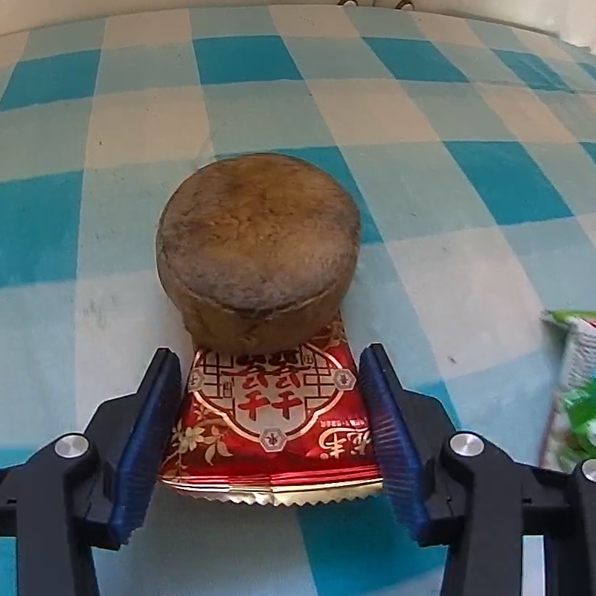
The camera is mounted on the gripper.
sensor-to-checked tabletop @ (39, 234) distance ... 15.8 cm
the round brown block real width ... 5.1 cm
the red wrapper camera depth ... 10.0 cm
